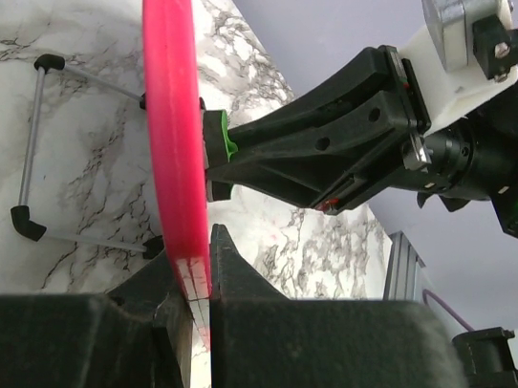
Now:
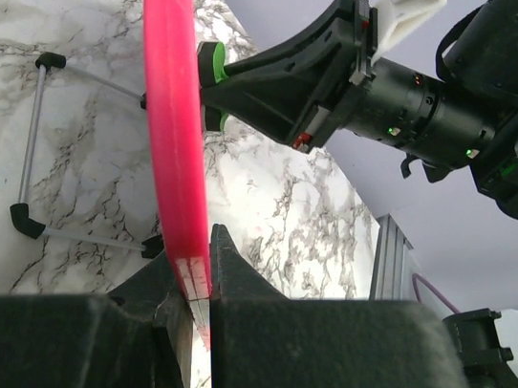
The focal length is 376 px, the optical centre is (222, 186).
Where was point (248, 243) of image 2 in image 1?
[264, 250]
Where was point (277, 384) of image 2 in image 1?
on the gripper
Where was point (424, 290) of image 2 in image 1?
[435, 305]
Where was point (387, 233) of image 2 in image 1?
[399, 250]
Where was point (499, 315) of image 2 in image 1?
[512, 335]
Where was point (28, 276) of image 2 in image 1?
[61, 266]
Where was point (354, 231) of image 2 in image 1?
[366, 246]
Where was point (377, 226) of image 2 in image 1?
[390, 242]
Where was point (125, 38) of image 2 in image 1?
hidden
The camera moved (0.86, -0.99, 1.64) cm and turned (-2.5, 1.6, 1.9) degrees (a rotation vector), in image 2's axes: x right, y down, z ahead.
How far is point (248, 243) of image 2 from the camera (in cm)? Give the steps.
Same point in image 1: (264, 250)
Lens distortion: small
Without the rotation = (264, 250) rotated by (2.5, -1.6, -1.9) degrees = (255, 232)
Shift in y = 232 - 243 = -11 px
Pixels from centre = 232 - 186 = 46 px
Depth = (focal length × move down - pixels from centre × move ahead) / shift = (376 × (-0.99) - 46 × 1.64) / (-11) = (-372.24 - 75.44) / (-11) = -447.68 / (-11) = 40.7 cm
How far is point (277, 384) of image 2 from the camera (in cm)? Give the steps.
Same point in image 1: it moves with the camera, so can't triangulate
Depth ≈ 3.1 cm
